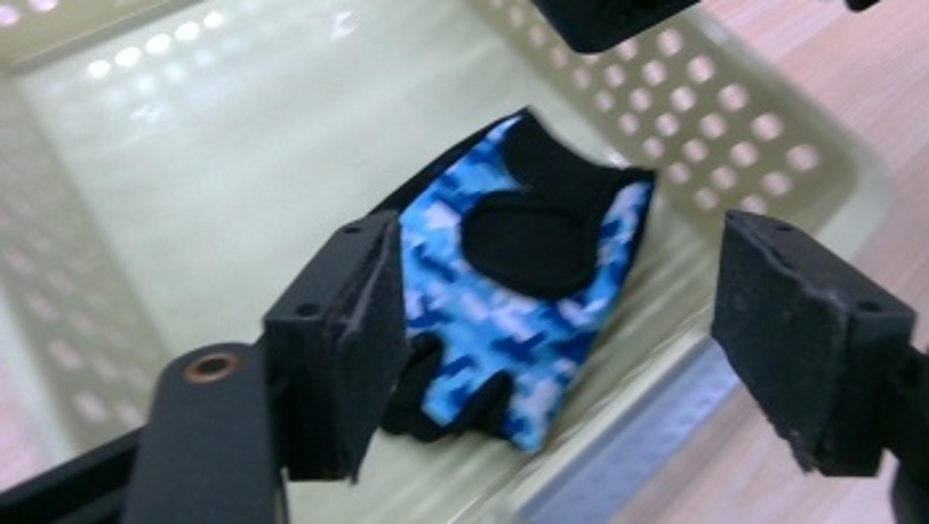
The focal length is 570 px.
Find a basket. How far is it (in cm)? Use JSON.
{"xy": [239, 51], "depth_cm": 26.2}
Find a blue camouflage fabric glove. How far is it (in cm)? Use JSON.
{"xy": [524, 216], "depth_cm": 21.5}
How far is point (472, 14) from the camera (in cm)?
28.8
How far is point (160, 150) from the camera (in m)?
0.234
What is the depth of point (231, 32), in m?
0.267
